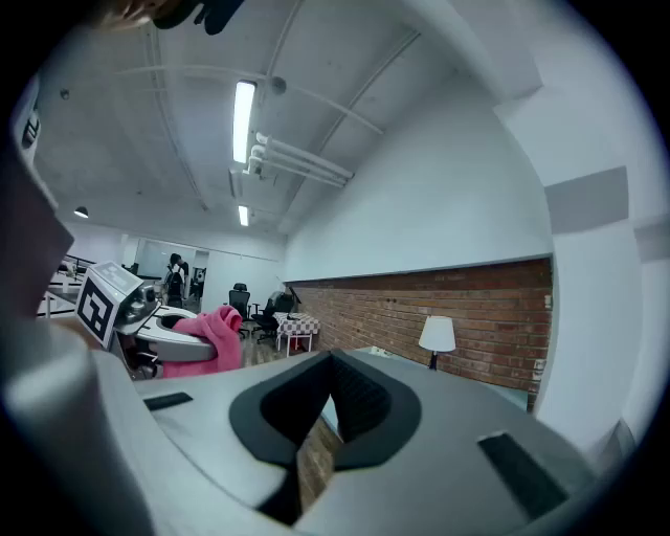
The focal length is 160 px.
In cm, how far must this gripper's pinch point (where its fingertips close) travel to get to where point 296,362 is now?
2.5

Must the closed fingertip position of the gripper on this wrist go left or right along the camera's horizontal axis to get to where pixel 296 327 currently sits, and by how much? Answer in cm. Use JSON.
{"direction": "left", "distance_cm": 54.4}

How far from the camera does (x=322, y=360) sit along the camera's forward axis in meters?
0.097

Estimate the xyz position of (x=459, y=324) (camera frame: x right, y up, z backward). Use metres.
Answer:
(0.744, -0.347, -0.768)

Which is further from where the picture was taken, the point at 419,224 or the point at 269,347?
the point at 269,347

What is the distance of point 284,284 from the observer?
4.751 meters

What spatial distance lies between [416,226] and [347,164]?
1635 mm

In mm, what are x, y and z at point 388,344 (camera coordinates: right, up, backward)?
(454, -663, -1202)

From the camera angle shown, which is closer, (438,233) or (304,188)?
(438,233)

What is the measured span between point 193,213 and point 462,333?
6484 mm

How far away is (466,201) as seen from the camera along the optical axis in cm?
70.8

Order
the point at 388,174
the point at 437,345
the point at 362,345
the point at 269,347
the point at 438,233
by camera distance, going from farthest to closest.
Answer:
the point at 269,347 → the point at 362,345 → the point at 388,174 → the point at 438,233 → the point at 437,345

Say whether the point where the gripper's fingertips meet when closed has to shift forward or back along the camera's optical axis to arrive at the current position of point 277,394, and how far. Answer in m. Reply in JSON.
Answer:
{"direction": "back", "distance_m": 0.047}

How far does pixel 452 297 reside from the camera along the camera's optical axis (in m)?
0.836

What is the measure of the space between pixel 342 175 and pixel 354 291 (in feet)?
4.985

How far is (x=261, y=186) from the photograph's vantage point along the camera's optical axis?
7.882 feet

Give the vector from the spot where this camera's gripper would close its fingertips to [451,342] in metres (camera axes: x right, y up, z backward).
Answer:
(0.630, -0.356, -0.570)

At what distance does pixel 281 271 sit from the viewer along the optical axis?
4949 mm

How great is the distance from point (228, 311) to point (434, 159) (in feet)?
4.599

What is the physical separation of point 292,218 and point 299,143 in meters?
2.294

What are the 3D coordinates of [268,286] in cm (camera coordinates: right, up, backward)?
(-207.8, -63.6, -470.0)

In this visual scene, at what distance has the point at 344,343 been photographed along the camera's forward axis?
5.677 feet

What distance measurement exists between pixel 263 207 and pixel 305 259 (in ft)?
4.956

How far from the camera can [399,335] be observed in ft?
3.727

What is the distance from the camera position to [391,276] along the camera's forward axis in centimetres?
133.1

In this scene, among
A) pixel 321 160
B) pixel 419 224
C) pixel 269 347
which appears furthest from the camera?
pixel 269 347

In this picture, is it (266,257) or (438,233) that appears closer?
(438,233)
